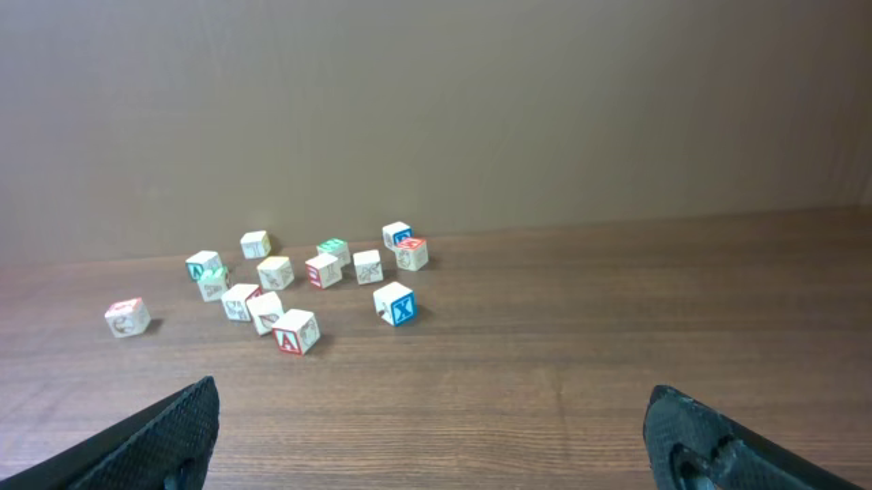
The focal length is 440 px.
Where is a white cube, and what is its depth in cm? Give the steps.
Pixel: (128, 319)
Edges: (121, 302), (135, 334)
Size in pixels = √((135 - 121)² + (334 - 302)²) = 35 px
Physical size ≈ 3.9 cm
Depth = focal length · physical size / size in pixels = 440 · 3.9 / 35 = 49.0 cm
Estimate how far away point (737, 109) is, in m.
0.55
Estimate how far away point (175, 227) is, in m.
0.68
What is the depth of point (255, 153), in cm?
61.5
